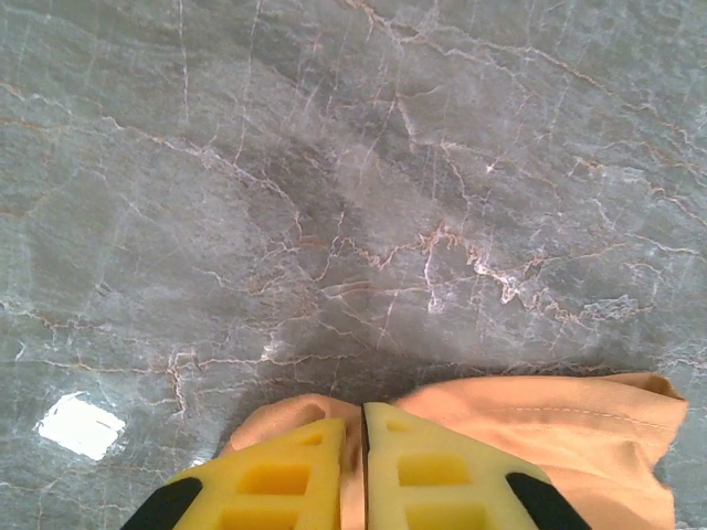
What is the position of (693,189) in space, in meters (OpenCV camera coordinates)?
(0.116, -0.026, 0.144)

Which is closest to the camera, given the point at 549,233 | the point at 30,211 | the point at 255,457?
the point at 255,457

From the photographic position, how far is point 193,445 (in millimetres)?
138

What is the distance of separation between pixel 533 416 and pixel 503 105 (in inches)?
3.94

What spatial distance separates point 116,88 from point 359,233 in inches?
3.05

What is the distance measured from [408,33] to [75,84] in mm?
92

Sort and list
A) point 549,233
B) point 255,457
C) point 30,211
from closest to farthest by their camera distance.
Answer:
point 255,457 < point 30,211 < point 549,233

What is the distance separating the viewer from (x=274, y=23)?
118 mm

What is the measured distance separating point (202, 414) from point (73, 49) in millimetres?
110

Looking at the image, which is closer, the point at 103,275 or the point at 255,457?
the point at 255,457

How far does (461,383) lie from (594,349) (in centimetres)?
5.1

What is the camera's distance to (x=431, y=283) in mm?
138

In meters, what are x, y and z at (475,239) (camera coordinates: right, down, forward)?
(0.040, -0.009, 0.137)

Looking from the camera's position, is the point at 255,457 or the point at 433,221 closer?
the point at 255,457

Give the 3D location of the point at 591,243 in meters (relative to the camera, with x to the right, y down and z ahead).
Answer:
(0.081, -0.008, 0.143)

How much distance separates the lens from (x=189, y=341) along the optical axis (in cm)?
13.1

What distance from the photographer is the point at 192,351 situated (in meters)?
0.13

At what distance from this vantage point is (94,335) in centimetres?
12.7

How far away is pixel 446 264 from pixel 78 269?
0.358ft

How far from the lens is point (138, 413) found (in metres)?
0.13

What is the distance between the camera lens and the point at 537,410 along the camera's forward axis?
0.14m

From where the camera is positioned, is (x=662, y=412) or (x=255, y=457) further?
(x=662, y=412)

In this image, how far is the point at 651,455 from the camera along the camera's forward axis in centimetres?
14.7
